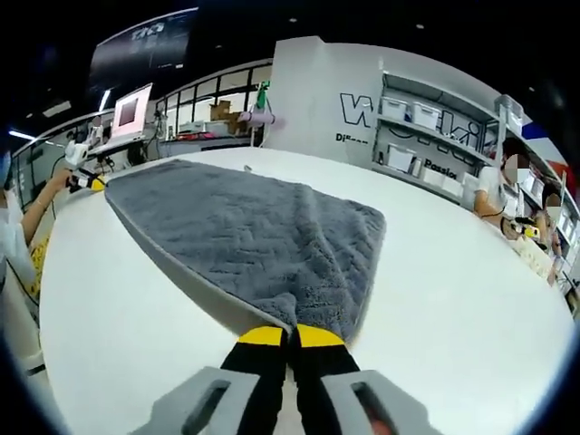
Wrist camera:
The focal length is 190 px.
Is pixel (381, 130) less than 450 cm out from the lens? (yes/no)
Yes.

